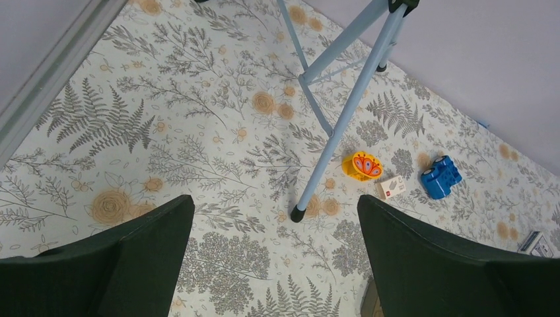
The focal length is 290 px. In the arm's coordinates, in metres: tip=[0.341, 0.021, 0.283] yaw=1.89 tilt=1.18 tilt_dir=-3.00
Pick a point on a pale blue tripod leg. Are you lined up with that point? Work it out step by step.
Pale blue tripod leg: at (395, 16)
Going straight down, the gripper lands at: (200, 222)
Gap right in the picture: about 0.135 m
Gap up in the picture: about 0.188 m
Picture right, in the arm's axes = (cos(yaw), sin(yaw)) = (cos(1.89), sin(1.89)) = (-0.314, 0.949)
Picture up, in the arm's axes = (-sin(yaw), cos(yaw)) = (-0.949, -0.314)
Move = gap right * picture right + gap up * picture up = 0.135 * (-0.314, 0.949) + 0.188 * (-0.949, -0.314) = (-0.221, 0.069) m
New position = tip + move = (0.341, 0.021) + (-0.221, 0.069) = (0.120, 0.090) m
Length of the move = sqrt((-0.221)^2 + 0.069^2) = 0.232 m
Lined up (within 0.02 m)? 0.232 >= 0.02, so no
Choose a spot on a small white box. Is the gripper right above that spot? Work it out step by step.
Small white box: at (391, 187)
Going straight down, the gripper lands at: (200, 222)
Gap right in the picture: about 0.329 m
Gap up in the picture: about 0.069 m
Picture right, in the arm's axes = (cos(yaw), sin(yaw)) = (cos(1.89), sin(1.89)) = (-0.314, 0.949)
Picture up, in the arm's axes = (-sin(yaw), cos(yaw)) = (-0.949, -0.314)
Move = gap right * picture right + gap up * picture up = 0.329 * (-0.314, 0.949) + 0.069 * (-0.949, -0.314) = (-0.169, 0.291) m
New position = tip + move = (0.341, 0.021) + (-0.169, 0.291) = (0.172, 0.312) m
Length of the move = sqrt((-0.169)^2 + 0.291^2) = 0.337 m
Lined up (within 0.02 m)? 0.337 >= 0.02, so no
